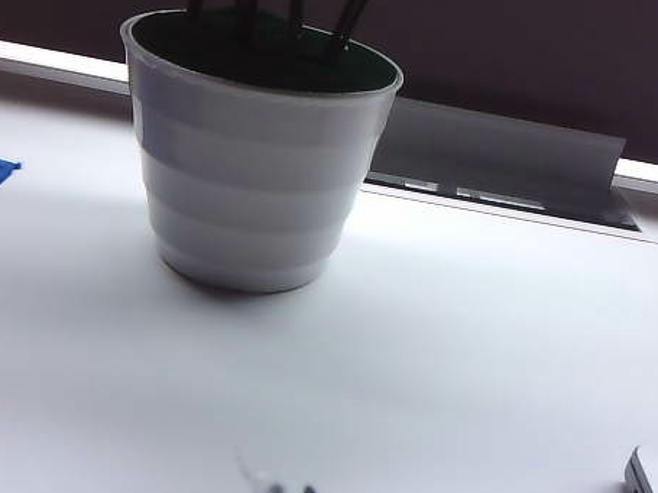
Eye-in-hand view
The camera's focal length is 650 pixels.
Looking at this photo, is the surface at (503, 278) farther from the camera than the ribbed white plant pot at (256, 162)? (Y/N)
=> Y
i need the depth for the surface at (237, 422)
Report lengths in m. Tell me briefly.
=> Roughly 0.304 m.
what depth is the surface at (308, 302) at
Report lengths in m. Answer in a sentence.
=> The depth is 0.397 m.
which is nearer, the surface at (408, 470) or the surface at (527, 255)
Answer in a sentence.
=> It's the surface at (408, 470).
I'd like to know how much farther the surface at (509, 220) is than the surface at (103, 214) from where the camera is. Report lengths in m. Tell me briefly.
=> Something like 0.103 m.
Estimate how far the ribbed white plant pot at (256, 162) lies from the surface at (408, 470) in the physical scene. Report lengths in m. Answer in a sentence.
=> I get 0.168 m.
